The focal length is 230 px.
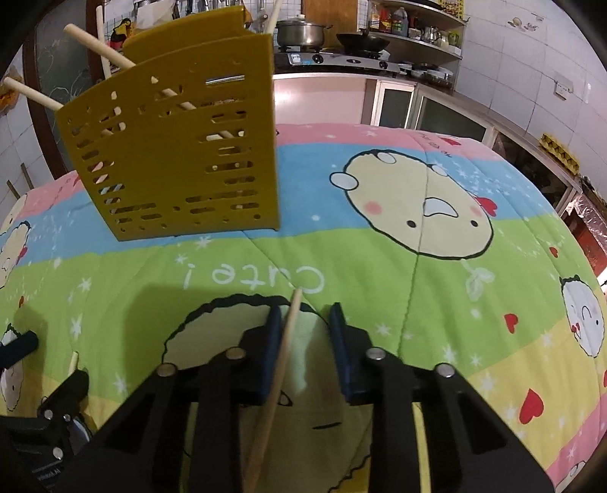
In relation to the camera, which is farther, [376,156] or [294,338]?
[376,156]

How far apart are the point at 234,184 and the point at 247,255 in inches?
1.84

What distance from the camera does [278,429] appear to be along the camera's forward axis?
83 millimetres

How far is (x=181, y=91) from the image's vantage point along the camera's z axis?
87 millimetres

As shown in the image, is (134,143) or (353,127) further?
(353,127)

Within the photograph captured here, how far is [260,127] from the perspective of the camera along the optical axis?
113mm

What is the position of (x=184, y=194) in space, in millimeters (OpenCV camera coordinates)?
(-80, -36, 138)

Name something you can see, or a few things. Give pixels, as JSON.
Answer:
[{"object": "pot", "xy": [303, 32]}]

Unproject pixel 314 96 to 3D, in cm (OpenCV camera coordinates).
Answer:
(5.0, -73.2, 95.1)

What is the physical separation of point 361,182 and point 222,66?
150 mm

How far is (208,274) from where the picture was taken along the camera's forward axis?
0.138 meters

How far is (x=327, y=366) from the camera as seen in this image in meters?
0.105

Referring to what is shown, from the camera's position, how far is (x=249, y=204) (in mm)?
153

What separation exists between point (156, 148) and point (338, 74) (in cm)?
105.9

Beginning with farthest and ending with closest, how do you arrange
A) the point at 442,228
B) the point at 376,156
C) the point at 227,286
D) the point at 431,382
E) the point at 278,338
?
the point at 376,156, the point at 442,228, the point at 227,286, the point at 278,338, the point at 431,382

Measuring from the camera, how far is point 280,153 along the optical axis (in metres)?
0.226

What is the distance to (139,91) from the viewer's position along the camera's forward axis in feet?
0.260

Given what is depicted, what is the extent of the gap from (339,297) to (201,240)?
4.11 inches
